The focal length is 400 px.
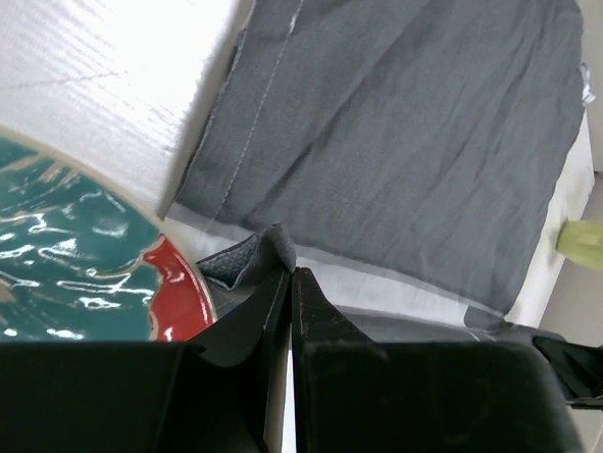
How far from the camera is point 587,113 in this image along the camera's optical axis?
655 mm

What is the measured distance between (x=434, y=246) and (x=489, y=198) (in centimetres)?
10.6

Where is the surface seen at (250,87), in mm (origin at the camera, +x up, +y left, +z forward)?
(60, 22, 174)

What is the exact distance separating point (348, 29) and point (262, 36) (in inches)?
2.27

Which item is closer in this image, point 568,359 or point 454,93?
point 454,93

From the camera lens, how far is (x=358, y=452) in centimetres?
2.8

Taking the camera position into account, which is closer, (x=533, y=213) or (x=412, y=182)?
(x=412, y=182)

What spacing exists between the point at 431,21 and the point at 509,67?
0.142 meters

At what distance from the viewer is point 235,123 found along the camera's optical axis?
172 mm

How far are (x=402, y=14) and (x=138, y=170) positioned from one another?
179mm

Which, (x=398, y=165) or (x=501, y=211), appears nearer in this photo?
(x=398, y=165)

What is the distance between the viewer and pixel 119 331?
140 millimetres

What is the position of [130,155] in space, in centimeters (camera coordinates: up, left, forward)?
(2.5, 6.1, 14.1)

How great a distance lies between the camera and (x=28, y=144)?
9.8cm

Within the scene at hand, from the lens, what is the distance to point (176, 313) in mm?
149

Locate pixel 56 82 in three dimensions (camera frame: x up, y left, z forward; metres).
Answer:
(0.043, 0.074, 0.120)

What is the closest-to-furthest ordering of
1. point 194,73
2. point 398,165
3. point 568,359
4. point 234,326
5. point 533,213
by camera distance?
point 234,326 < point 194,73 < point 398,165 < point 568,359 < point 533,213

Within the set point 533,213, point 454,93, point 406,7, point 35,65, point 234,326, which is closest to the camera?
point 234,326

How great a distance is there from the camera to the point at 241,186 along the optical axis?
0.604 feet

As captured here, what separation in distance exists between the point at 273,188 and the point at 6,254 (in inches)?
4.52

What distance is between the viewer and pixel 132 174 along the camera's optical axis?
144 mm

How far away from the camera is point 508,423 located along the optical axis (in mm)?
29

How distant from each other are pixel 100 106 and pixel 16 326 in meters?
0.073
